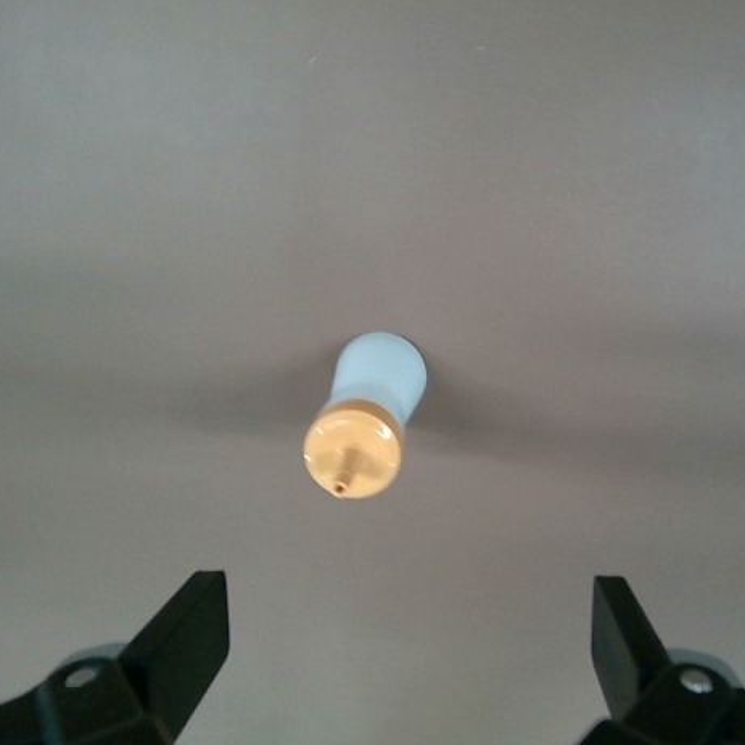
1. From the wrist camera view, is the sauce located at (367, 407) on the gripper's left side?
Yes.
